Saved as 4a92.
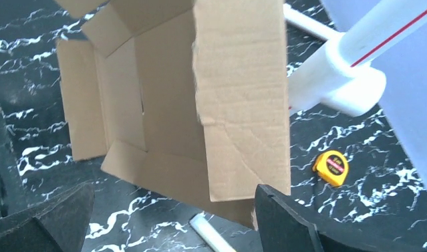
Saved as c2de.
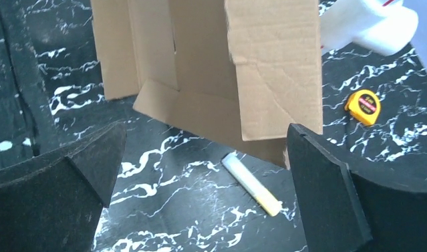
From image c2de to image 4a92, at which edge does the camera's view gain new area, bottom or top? top
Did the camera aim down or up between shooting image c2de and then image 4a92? up
